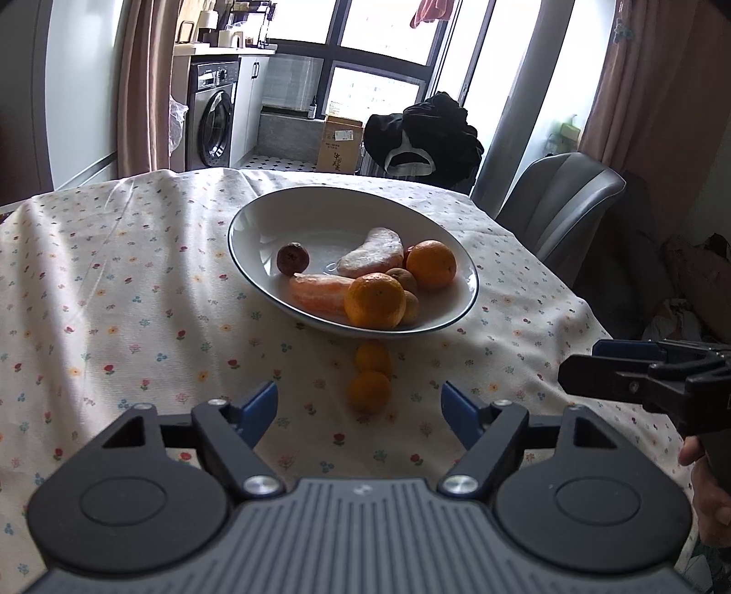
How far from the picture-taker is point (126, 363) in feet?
0.577

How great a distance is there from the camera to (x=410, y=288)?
0.873ft

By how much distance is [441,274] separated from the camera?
0.892 feet

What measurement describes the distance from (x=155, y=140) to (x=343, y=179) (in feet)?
3.062

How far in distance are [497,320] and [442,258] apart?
0.289ft

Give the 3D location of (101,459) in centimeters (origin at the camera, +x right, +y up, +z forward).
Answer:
(-6.0, -3.6, 5.5)

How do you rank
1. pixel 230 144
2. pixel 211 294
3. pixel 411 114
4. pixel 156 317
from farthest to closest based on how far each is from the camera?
pixel 230 144
pixel 411 114
pixel 211 294
pixel 156 317

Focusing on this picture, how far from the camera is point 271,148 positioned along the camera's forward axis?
254.5 centimetres

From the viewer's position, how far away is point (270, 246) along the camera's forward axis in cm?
28.2

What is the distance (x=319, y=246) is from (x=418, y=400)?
0.170 metres

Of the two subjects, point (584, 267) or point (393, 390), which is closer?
point (393, 390)

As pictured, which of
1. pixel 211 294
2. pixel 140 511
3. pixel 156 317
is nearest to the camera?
pixel 140 511

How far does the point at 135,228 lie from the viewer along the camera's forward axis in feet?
0.922

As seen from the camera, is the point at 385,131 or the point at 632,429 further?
the point at 385,131

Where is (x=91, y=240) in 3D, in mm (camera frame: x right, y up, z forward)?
(-265, 63, 252)

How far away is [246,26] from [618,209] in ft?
8.936

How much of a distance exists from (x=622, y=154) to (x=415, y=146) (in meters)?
0.790

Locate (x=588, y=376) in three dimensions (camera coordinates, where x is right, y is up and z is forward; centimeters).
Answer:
(10.3, -3.2, 12.6)

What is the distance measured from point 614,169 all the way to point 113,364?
140.9cm

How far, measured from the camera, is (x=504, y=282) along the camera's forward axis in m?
0.354

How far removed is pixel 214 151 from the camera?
1.647 meters

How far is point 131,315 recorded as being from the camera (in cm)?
20.4

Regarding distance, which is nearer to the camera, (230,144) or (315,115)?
(230,144)
